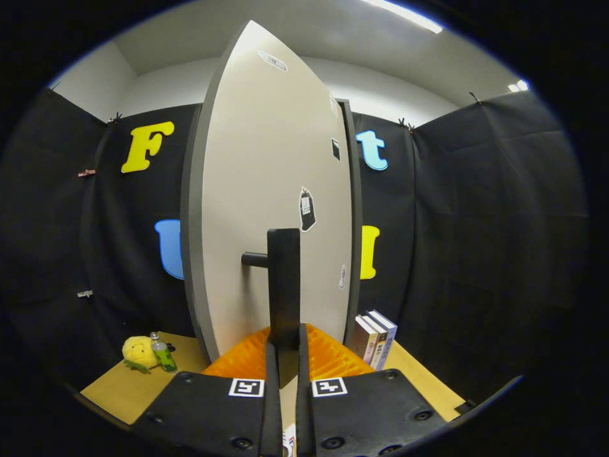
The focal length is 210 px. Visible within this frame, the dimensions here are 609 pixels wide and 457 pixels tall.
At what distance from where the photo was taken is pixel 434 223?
38.25 inches

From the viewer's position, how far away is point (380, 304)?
102.1 centimetres

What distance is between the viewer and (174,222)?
72.5 cm

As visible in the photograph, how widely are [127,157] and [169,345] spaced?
3.566ft

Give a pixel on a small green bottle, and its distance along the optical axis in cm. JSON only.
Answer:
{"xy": [163, 354], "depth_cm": 44.0}

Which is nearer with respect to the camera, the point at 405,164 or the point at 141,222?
the point at 141,222

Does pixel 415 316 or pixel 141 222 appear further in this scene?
pixel 415 316

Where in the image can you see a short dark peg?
(254, 259)

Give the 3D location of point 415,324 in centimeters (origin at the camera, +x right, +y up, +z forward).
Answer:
(66.6, -63.0, 96.8)

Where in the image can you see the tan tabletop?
(121, 387)

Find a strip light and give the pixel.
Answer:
[403,14]

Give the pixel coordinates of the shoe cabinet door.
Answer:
(270, 190)

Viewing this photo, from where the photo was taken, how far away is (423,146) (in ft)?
3.338

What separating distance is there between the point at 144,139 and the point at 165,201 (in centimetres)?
45.8

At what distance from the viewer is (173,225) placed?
721 millimetres

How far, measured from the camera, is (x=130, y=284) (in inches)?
24.44

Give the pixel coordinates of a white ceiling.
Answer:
(324, 32)

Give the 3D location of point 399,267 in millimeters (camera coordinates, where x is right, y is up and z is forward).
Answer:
(519, -236, 1031)

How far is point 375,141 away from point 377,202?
1.286ft

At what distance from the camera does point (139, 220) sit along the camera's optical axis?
70.9cm

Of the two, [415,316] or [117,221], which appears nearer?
[117,221]

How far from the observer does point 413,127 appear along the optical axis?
1.103m

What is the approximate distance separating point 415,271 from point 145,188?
1.482 m
